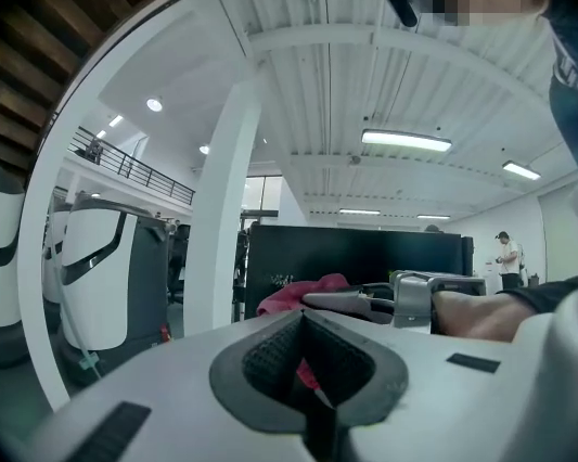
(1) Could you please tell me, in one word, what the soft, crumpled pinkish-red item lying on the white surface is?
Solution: Cloth
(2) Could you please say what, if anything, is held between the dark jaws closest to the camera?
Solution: Nothing clearly visible
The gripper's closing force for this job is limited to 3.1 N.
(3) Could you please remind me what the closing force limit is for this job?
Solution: 3.1 N
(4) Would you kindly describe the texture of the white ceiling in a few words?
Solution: Ridged, with parallel lines
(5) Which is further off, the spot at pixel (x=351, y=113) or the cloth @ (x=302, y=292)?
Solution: The spot at pixel (x=351, y=113).
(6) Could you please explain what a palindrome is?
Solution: A palindrome is a word or phrase that reads the same forwards and backwards, such as "level".
